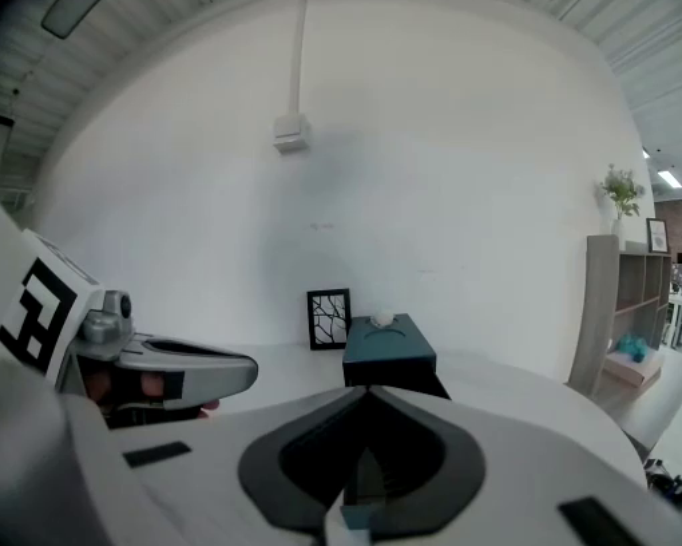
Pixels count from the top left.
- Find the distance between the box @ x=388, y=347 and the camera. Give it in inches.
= 12.9
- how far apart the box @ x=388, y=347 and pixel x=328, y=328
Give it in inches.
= 8.4
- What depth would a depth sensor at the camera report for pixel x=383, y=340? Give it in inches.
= 14.1
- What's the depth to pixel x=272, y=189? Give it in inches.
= 20.8
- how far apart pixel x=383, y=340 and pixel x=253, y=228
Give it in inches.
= 17.5
